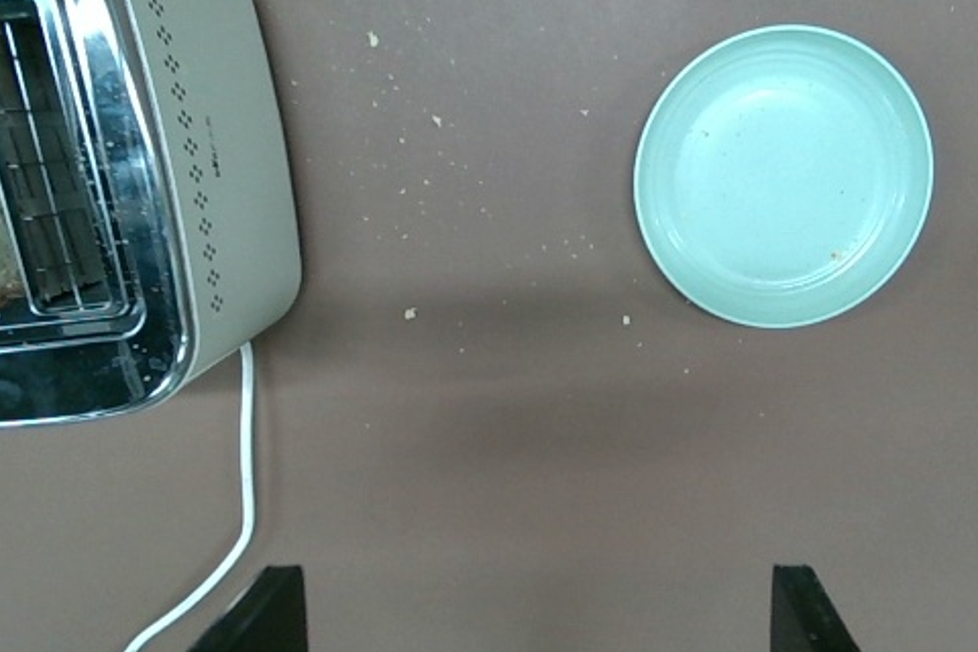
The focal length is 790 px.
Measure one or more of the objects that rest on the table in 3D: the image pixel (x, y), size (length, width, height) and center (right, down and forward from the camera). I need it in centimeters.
- light turquoise plate: [783, 176]; [19.4, 19.2, 1.7]; [19.4, -9.7, 50.5] cm

